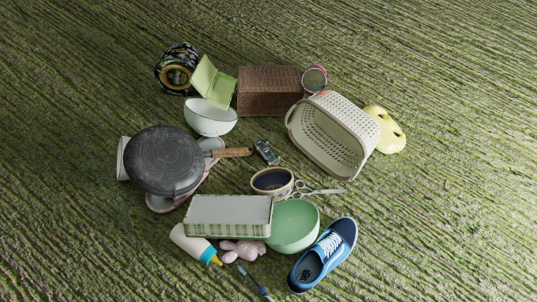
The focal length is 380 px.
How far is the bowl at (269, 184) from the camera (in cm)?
100.1
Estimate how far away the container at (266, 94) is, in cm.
113.9
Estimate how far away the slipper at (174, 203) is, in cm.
102.1
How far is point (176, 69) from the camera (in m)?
1.102
